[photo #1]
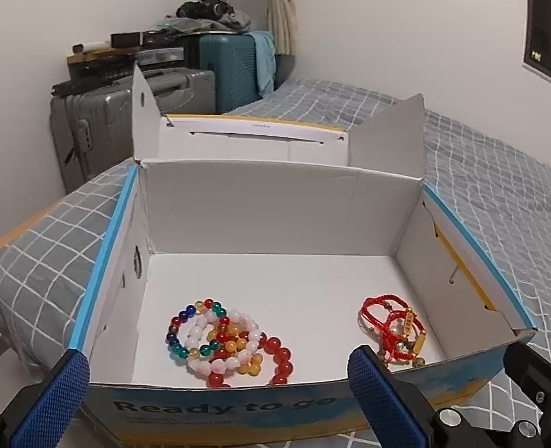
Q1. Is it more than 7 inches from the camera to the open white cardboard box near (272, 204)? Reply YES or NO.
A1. YES.

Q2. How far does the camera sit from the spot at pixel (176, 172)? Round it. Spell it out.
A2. Twelve inches.

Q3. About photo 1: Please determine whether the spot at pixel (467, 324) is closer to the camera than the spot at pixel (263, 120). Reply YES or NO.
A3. YES.

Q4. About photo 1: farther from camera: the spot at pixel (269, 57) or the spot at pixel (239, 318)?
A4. The spot at pixel (269, 57).

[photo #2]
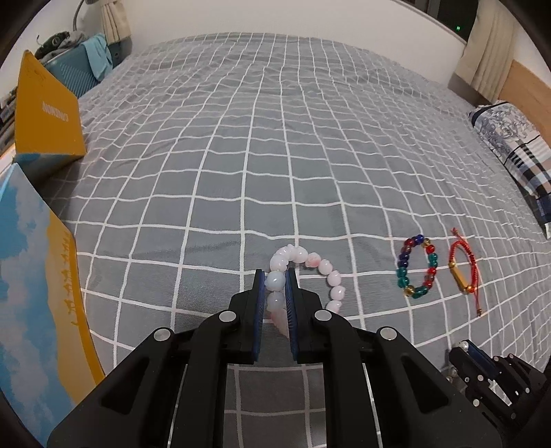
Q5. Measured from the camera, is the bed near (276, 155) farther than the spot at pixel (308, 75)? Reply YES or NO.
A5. NO.

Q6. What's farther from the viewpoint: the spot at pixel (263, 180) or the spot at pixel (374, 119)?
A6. The spot at pixel (374, 119).

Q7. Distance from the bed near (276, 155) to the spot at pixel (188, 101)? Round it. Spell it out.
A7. Ten inches.

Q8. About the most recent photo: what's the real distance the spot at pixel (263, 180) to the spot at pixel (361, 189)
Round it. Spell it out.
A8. Four inches.

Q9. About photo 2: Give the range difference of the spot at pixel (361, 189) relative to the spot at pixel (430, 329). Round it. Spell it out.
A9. Three inches.

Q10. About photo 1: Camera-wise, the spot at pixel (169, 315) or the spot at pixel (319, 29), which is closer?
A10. The spot at pixel (169, 315).

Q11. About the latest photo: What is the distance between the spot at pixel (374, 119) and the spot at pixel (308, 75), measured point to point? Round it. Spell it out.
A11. Ten inches.

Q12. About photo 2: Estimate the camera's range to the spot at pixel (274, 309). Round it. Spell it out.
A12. Five inches.

